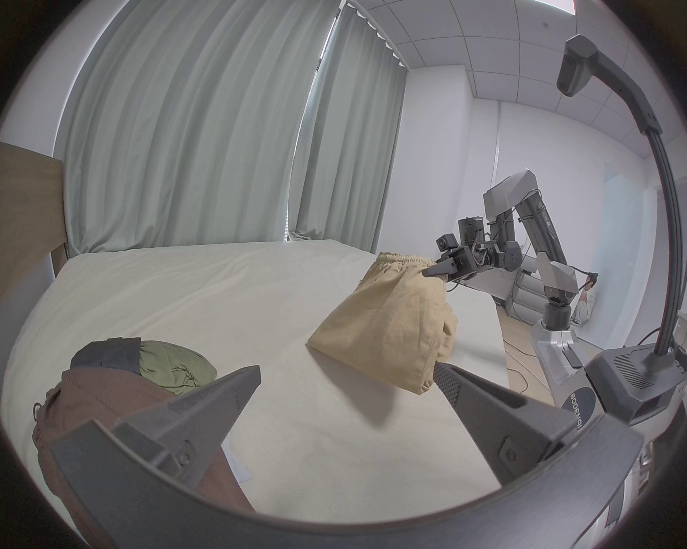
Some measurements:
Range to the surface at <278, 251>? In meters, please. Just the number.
1.08

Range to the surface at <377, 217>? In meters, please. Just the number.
2.25

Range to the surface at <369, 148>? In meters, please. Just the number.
1.72

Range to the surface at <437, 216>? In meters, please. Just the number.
1.93

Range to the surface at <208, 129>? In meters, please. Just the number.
0.72

